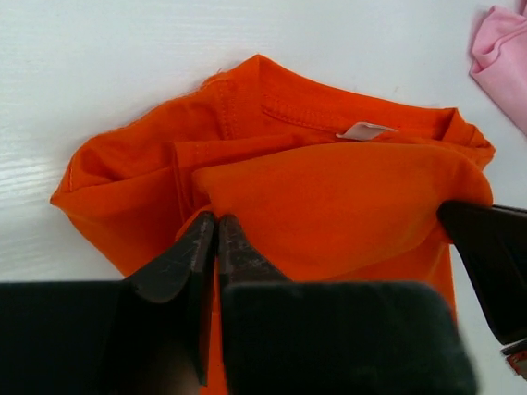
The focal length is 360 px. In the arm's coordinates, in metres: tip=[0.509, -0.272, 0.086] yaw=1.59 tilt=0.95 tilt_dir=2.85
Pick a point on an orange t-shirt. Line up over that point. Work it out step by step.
Orange t-shirt: pixel (337, 209)
Spot straight below the gripper: (193, 210)
Error right in the picture ≈ 0.064 m
Error up in the picture ≈ 0.001 m
Picture right, in the arm's axes = (cos(yaw), sin(yaw)) = (cos(1.59), sin(1.59)) = (-0.019, 1.000)
Picture up, in the arm's axes = (-sin(yaw), cos(yaw)) = (-1.000, -0.019)
Move = error right × picture right + error up × picture up = 0.064 × (-0.019, 1.000) + 0.001 × (-1.000, -0.019) = (-0.002, 0.064) m
Target = tip + move = (0.509, -0.272) + (-0.002, 0.064) = (0.507, -0.208) m
Length of the move = √((-0.002)² + 0.064²) = 0.064 m
Lined up before moving (within 0.02 m)? 0.064 ≥ 0.02, so no
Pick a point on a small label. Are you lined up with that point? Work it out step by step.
Small label: pixel (363, 130)
Spot straight below the gripper: (193, 210)
Error right in the picture ≈ 0.120 m
Error up in the picture ≈ 0.047 m
Picture right, in the arm's axes = (cos(yaw), sin(yaw)) = (cos(1.59), sin(1.59)) = (-0.019, 1.000)
Picture up, in the arm's axes = (-sin(yaw), cos(yaw)) = (-1.000, -0.019)
Move = error right × picture right + error up × picture up = 0.120 × (-0.019, 1.000) + 0.047 × (-1.000, -0.019) = (-0.049, 0.119) m
Target = tip + move = (0.509, -0.272) + (-0.049, 0.119) = (0.460, -0.153) m
Length of the move = √((-0.049)² + 0.119²) = 0.129 m
Lined up (within 0.02 m)? 0.129 ≥ 0.02, so no
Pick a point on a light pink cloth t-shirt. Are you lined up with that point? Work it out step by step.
Light pink cloth t-shirt: pixel (499, 50)
Spot straight below the gripper: (193, 210)
Error right in the picture ≈ 0.260 m
Error up in the picture ≈ 0.117 m
Picture right, in the arm's axes = (cos(yaw), sin(yaw)) = (cos(1.59), sin(1.59)) = (-0.019, 1.000)
Picture up, in the arm's axes = (-sin(yaw), cos(yaw)) = (-1.000, -0.019)
Move = error right × picture right + error up × picture up = 0.260 × (-0.019, 1.000) + 0.117 × (-1.000, -0.019) = (-0.122, 0.258) m
Target = tip + move = (0.509, -0.272) + (-0.122, 0.258) = (0.387, -0.014) m
Length of the move = √((-0.122)² + 0.258²) = 0.285 m
Lined up (within 0.02 m)? 0.285 ≥ 0.02, so no
